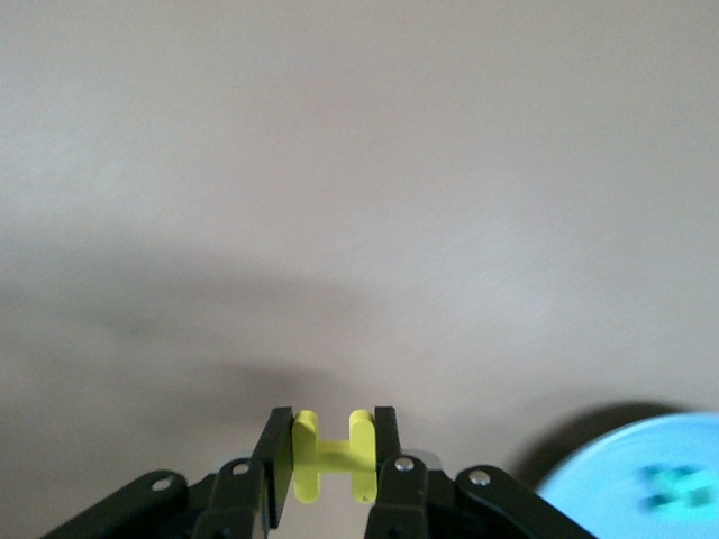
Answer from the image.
From the lens, point x=62, y=473 is about twenty-two centimetres away.
The camera is separated from point x=267, y=257 by twenty-three centimetres.
From the camera's viewpoint, the closer of point x=434, y=496 and point x=35, y=191 is point x=434, y=496.
The camera is separated from point x=267, y=193 by twenty-three centimetres.
Looking through the camera, point x=155, y=492 is about ten centimetres away.
Point x=283, y=174 sits twenty-three centimetres from the camera.
